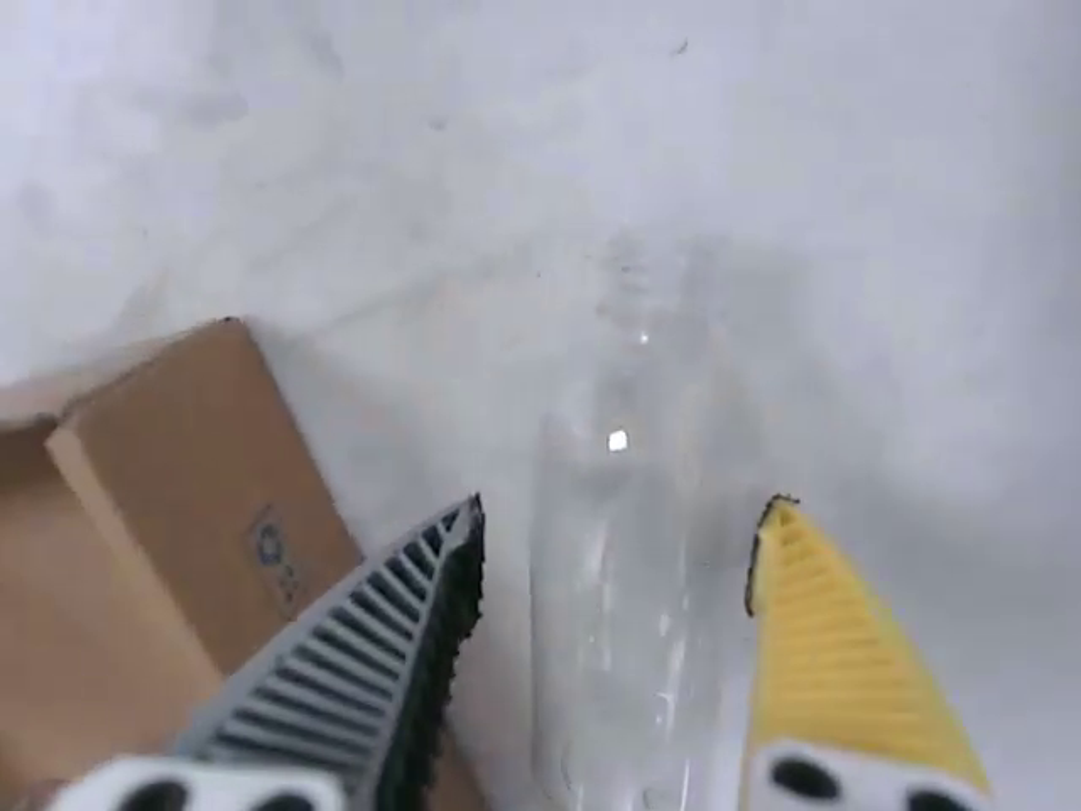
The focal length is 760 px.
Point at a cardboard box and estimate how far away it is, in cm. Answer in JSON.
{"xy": [156, 463], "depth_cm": 12.3}
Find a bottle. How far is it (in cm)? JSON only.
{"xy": [629, 541], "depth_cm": 16.7}
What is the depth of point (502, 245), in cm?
14.8
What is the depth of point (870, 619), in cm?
9.7
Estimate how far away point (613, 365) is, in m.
0.154
